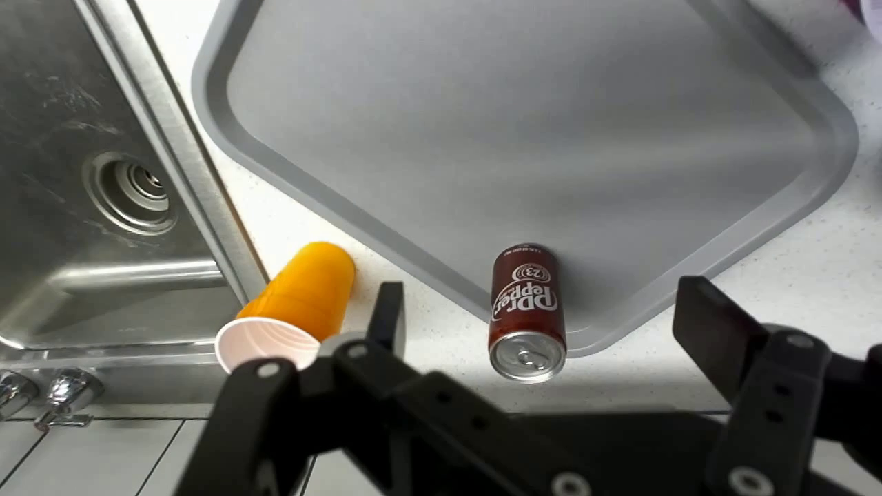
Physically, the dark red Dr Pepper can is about 11.4 centimetres in length.
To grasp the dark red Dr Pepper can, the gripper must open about 5.3 centimetres.
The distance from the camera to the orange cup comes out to 40.2 centimetres.
